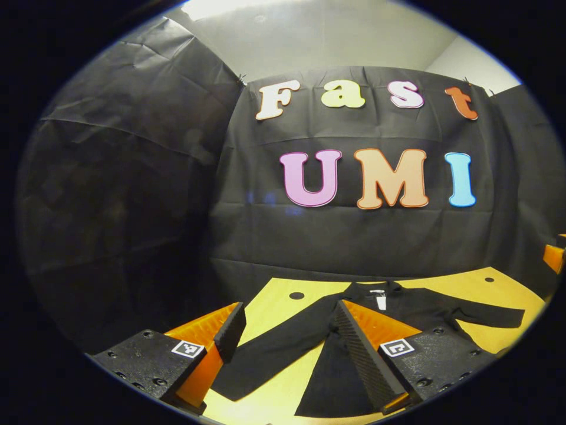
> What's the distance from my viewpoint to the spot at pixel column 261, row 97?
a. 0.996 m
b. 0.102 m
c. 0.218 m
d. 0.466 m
a. 0.996 m
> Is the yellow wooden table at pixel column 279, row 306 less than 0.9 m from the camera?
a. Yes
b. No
a. Yes
